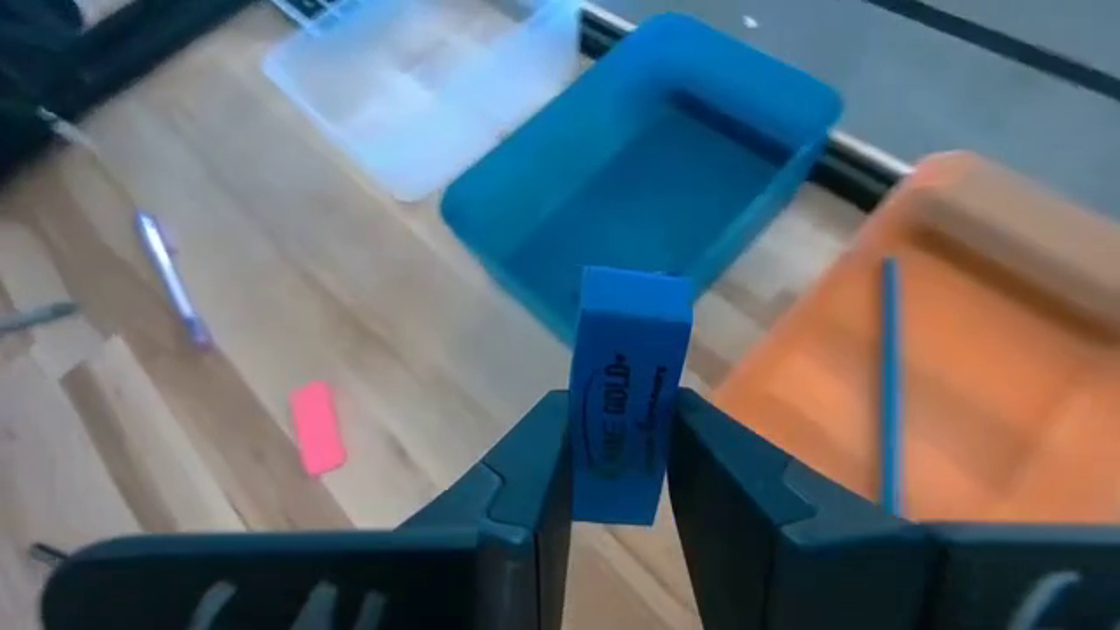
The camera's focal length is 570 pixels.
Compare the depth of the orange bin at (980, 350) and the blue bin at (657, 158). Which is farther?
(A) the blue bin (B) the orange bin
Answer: (A) the blue bin
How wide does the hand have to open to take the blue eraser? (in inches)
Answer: 0.7 inches
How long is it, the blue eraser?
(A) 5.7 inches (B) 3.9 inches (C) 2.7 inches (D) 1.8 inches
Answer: (D) 1.8 inches
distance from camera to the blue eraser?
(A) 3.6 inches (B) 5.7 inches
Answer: (A) 3.6 inches
